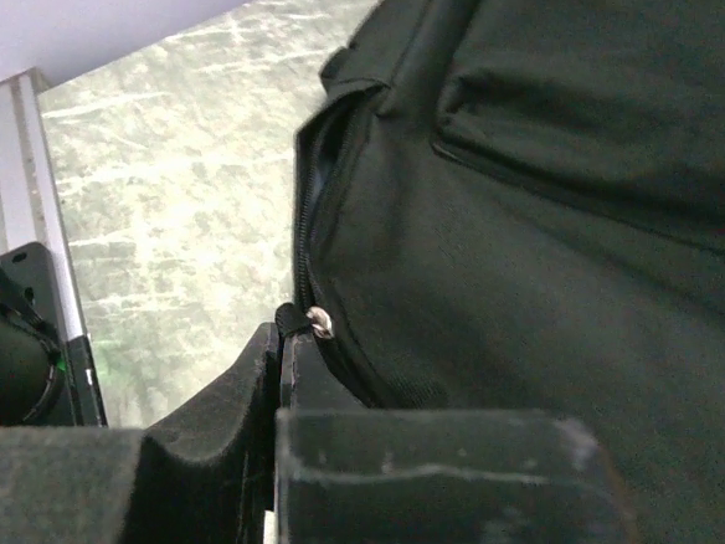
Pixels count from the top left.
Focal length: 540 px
Input: The surface at (x=94, y=368) and the surface at (x=76, y=83): which of them is farther from the lens?
Output: the surface at (x=76, y=83)
Input: Identify whichever of the surface at (x=252, y=286) and the surface at (x=60, y=14) lies farther from the camera.
Output: the surface at (x=60, y=14)
Input: Depth estimate for the surface at (x=227, y=380), please. Roughly is fine.
Output: ~10 centimetres
Input: What's the range from the camera to the surface at (x=65, y=162)? Roughly is fine.
Output: ~40 centimetres
Input: How far is it from the surface at (x=72, y=339) over to the surface at (x=60, y=14)? Roughly is fine.
Output: ~29 centimetres
